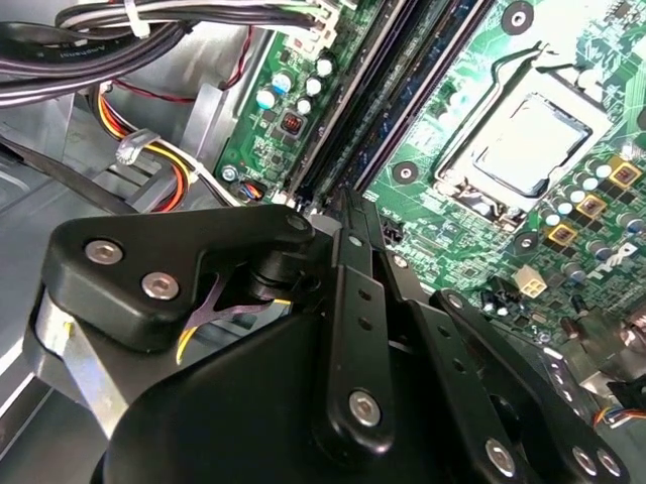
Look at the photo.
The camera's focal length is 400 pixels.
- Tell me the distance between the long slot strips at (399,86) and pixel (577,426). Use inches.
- The long slot strips at (399,86) and pixel (577,426) sit about 5.2 inches from each other.
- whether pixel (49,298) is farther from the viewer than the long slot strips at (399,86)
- no
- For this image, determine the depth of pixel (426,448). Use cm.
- The depth of pixel (426,448) is 7.1 centimetres.
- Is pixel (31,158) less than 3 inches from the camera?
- no
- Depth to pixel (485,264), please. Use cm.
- The camera is separated from pixel (485,264) by 21.5 centimetres.
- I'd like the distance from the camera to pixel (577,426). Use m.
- From where the picture was taken, pixel (577,426) is about 0.090 metres away.
